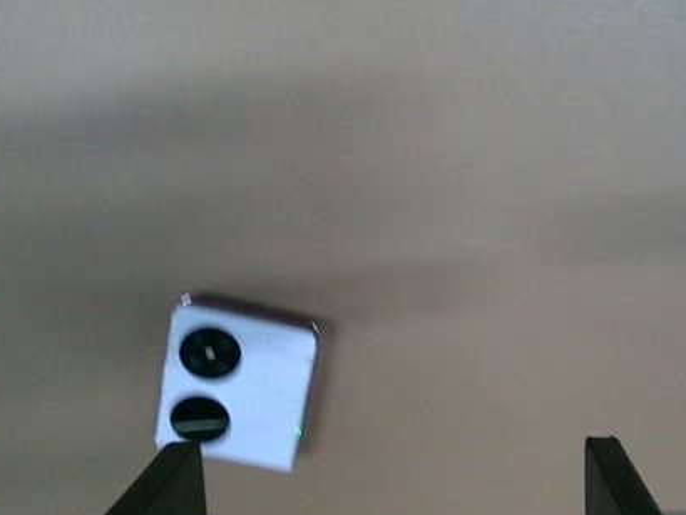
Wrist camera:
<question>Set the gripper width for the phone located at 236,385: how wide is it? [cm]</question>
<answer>7.4 centimeters.</answer>
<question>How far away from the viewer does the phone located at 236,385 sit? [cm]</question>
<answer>33.1 centimeters.</answer>
